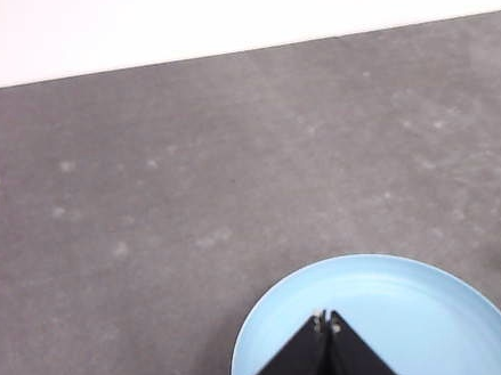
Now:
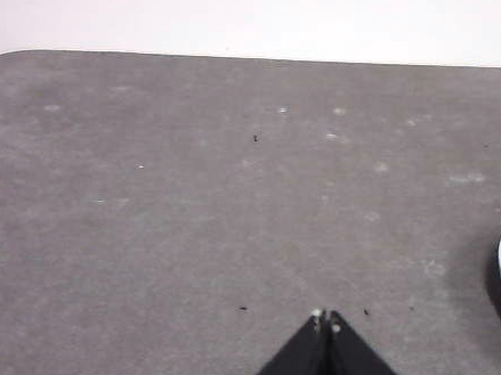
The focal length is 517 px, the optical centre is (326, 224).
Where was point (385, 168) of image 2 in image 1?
[124, 248]
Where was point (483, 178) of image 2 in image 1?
[229, 233]
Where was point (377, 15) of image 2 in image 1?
[92, 19]
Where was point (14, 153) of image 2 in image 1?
out of view
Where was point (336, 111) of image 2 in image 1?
[63, 166]
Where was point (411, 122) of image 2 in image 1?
[153, 163]
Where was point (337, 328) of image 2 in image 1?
on the gripper
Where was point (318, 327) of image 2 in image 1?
on the gripper
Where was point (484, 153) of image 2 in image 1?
[230, 193]
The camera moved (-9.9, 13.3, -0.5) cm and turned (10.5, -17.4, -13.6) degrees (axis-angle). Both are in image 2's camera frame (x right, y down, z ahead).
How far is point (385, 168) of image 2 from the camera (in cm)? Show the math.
In image 1: (124, 248)
Lens distortion: small
With the camera's turn undone = (124, 248) rotated by (-10.5, 17.4, 13.6) degrees = (277, 311)
Disparity in y = 311 - 168 = 143 px
Pixels from centre = 311 - 224 = 87 px
Depth = (focal length * move down - pixels from centre * move ahead) / disparity = (517 * 13.3 - 87 * (-0.5)) / 143 = (6876.1 - (-43.5)) / 143 = 6919.6 / 143 = 48.4 cm
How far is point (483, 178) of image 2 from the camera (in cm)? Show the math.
In image 1: (229, 233)
Lens distortion: small
With the camera's turn undone = (229, 233) rotated by (-10.5, 17.4, 13.6) degrees = (375, 324)
Disparity in y = 324 - 178 = 146 px
Pixels from centre = 324 - 224 = 100 px
Depth = (focal length * move down - pixels from centre * move ahead) / disparity = (517 * 13.3 - 100 * (-0.5)) / 146 = (6876.1 - (-50)) / 146 = 6926.1 / 146 = 47.4 cm
